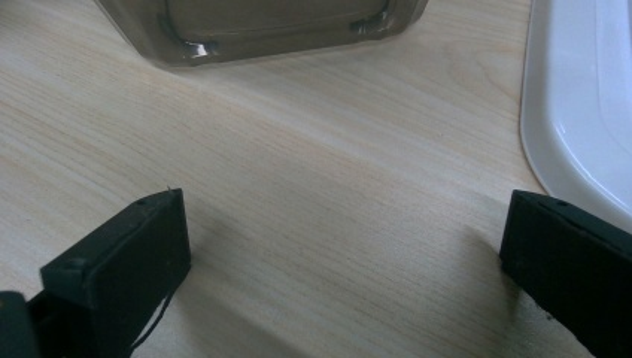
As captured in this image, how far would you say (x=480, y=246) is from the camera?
9.9cm

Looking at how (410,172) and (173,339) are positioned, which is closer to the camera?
(173,339)

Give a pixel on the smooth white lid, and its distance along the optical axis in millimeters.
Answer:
[582,96], 109 millimeters

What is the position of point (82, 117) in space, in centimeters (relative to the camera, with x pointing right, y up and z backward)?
(-8.7, 2.3, -12.1)

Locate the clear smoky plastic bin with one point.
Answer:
(261,23)

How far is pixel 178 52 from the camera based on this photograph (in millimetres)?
119

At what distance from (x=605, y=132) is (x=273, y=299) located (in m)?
0.115

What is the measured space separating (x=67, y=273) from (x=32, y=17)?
15.8 centimetres

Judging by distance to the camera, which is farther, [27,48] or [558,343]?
[27,48]

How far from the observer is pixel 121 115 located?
121mm

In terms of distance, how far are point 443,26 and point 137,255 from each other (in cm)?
14.7

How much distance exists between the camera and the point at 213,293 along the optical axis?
3.65 inches

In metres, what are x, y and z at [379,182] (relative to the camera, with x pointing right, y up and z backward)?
(0.021, -0.001, -0.108)

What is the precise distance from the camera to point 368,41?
0.139 metres

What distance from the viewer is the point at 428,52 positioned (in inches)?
5.33

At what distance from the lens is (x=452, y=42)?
0.453 ft

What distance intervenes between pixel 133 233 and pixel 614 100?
0.152m

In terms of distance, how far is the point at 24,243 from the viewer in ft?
0.326

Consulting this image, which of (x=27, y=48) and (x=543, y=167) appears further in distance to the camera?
(x=27, y=48)
